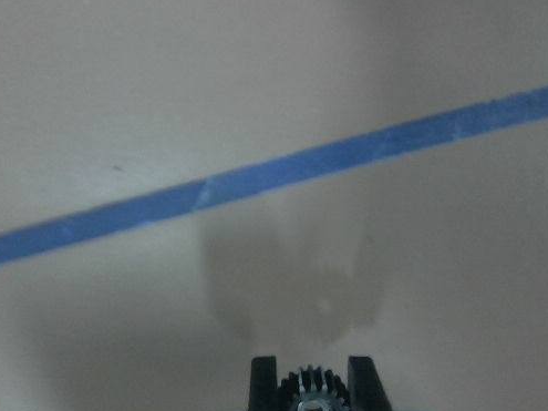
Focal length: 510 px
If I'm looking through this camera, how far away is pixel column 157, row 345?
approx. 0.185 m

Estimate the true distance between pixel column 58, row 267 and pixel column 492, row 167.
approx. 0.154 m

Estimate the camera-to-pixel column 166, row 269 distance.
approx. 0.180 m

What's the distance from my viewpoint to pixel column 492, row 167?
approx. 0.175 m

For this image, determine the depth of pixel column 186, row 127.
approx. 0.170 m

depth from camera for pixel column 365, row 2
approx. 0.164 m

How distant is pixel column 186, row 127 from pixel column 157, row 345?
approx. 0.079 m

